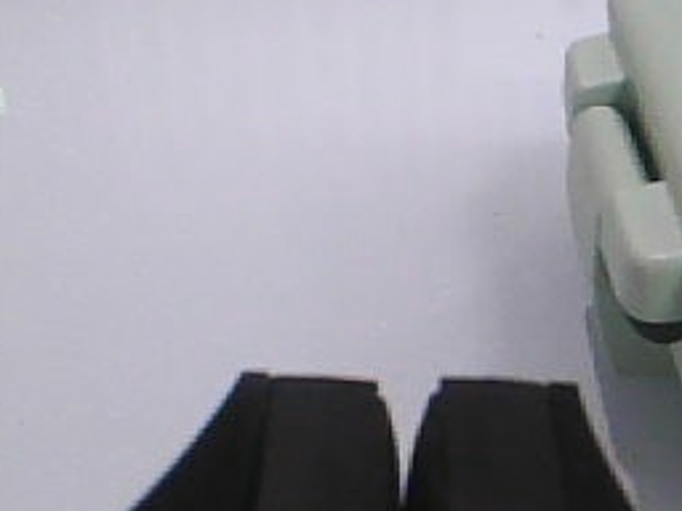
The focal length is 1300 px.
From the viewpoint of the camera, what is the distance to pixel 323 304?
1.704 ft

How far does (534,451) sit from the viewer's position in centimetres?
10.2

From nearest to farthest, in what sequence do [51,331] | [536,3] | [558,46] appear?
1. [51,331]
2. [558,46]
3. [536,3]

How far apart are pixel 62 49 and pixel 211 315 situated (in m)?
0.325

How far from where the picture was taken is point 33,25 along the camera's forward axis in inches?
32.37

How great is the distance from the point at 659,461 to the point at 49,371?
0.726ft

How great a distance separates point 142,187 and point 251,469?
52.8 cm

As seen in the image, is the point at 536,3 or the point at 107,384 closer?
the point at 107,384

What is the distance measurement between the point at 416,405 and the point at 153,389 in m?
0.095

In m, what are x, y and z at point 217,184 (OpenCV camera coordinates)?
(-0.058, -0.033, 0.618)

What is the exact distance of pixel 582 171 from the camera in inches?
17.98

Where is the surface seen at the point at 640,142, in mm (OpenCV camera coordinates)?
(106, -40, 455)

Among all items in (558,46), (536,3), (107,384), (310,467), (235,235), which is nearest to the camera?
(310,467)

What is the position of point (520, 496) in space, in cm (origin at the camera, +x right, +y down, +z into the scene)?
(1.3, 1.7, 9.5)

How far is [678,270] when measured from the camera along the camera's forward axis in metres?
0.366

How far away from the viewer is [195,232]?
22.72 inches

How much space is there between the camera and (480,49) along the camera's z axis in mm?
760

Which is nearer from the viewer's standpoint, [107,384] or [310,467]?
[310,467]

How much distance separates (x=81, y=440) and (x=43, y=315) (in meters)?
0.086

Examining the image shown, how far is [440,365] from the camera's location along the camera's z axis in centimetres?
47.8

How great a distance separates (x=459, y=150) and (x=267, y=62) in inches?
6.43

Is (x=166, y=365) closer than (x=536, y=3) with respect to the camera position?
Yes

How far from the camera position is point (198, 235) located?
57.5 centimetres
